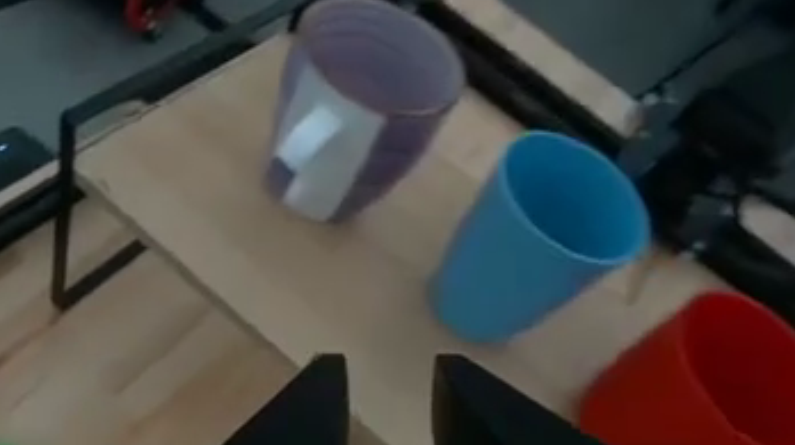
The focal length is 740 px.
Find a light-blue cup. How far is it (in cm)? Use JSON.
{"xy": [540, 236], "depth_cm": 32.3}
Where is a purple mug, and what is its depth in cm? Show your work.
Location: (373, 81)
Endpoints: (309, 215), (401, 11)
Size in the image = sqrt((401 - 309)^2 + (215 - 11)^2) = 224 px
Real size ≈ 11.6 cm
Distance = focal length * real size / size in the image = 740 * 11.6 / 224 = 38.3 cm
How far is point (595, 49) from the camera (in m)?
2.659
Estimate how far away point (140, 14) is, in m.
1.771
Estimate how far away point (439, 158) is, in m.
0.488
